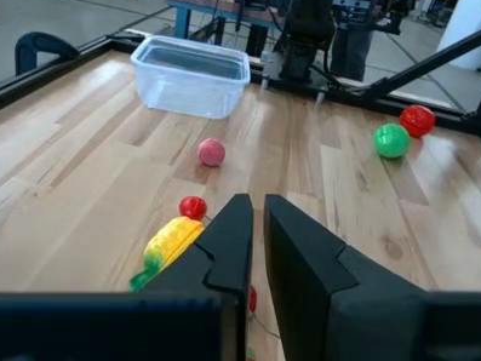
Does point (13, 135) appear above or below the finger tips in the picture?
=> above
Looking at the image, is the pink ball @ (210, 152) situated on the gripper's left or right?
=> left
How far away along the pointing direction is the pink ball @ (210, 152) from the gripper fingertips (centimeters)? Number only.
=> 33.1
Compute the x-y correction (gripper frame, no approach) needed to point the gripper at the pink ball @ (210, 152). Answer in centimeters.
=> left 3.2; down 10.6
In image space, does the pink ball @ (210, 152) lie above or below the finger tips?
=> above
